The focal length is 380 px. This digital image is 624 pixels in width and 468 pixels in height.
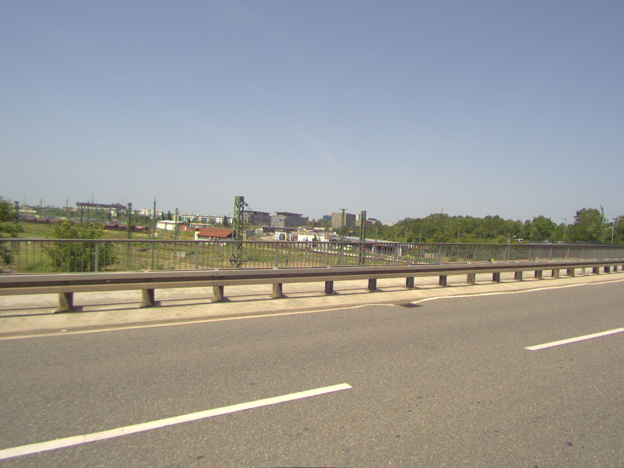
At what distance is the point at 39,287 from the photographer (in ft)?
20.1

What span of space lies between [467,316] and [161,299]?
5827mm

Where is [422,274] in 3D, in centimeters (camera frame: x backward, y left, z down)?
(-1224, -351, 124)

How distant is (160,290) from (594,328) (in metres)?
8.13

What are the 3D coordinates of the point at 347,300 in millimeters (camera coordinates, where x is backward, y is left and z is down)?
(-8418, -777, 1396)

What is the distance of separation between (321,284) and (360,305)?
1.64 m

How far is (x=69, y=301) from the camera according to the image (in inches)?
261

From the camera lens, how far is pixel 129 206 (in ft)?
202

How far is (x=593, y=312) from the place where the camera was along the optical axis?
25.9 ft

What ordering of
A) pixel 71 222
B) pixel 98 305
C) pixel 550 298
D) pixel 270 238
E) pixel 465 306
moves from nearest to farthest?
pixel 98 305 → pixel 465 306 → pixel 550 298 → pixel 270 238 → pixel 71 222

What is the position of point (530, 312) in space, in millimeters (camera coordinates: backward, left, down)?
(-7745, -4367, 1503)

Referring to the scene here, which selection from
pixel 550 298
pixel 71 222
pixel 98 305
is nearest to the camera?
pixel 98 305

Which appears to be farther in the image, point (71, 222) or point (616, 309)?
point (71, 222)

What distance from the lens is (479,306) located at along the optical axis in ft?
26.7

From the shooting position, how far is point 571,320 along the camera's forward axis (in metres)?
7.02

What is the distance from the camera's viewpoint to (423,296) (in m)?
9.24

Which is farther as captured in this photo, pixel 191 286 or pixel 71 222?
pixel 71 222

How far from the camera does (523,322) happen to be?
6699 mm

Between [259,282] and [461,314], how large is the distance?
4670 millimetres

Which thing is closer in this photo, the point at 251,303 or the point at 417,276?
the point at 251,303

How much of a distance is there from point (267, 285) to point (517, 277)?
8.71 m

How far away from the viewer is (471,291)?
10.4m

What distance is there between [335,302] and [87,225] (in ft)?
61.4
